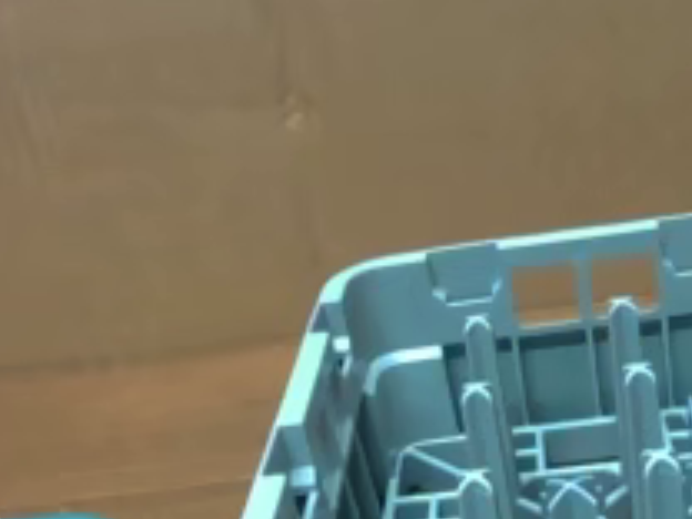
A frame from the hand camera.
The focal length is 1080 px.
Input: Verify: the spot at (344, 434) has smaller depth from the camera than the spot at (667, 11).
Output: Yes.
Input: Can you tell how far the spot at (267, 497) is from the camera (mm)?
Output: 297 mm.
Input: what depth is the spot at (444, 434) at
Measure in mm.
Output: 458 mm.
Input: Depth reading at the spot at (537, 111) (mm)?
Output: 584 mm.
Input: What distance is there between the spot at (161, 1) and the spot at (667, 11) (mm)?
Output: 264 mm.
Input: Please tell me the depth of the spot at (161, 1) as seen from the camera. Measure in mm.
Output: 595 mm.
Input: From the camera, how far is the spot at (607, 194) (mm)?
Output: 593 mm.
